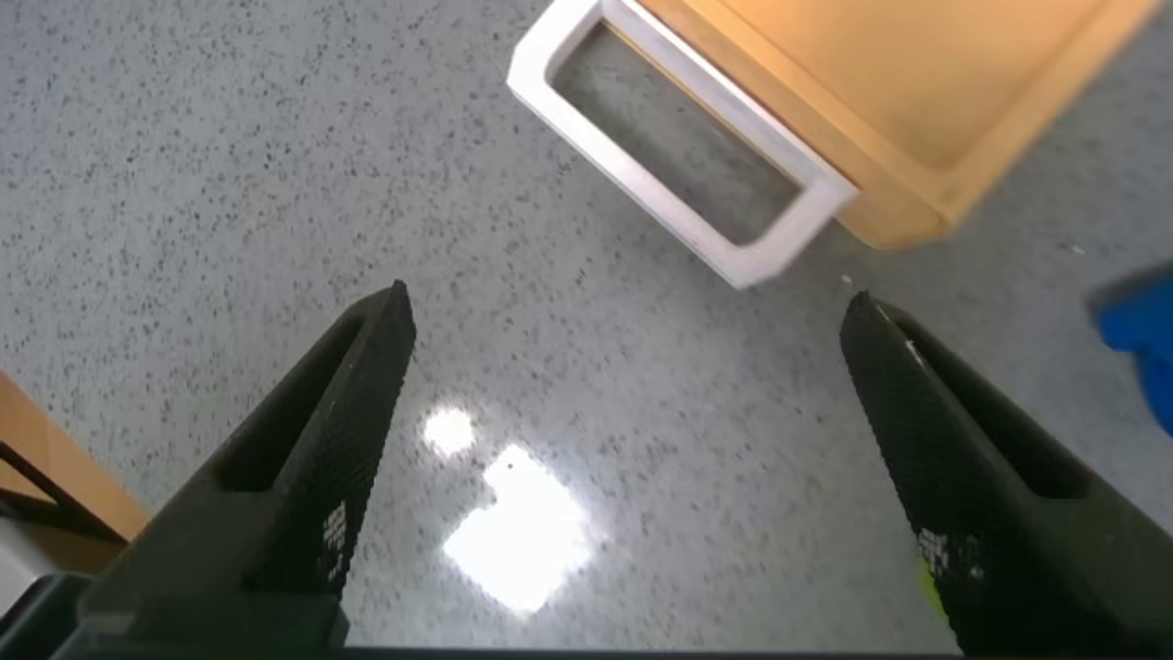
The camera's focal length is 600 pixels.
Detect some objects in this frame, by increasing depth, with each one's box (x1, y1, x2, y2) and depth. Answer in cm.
- blue object: [1098, 279, 1173, 434], 24.4 cm
- brown cardboard box: [0, 372, 150, 541], 32.6 cm

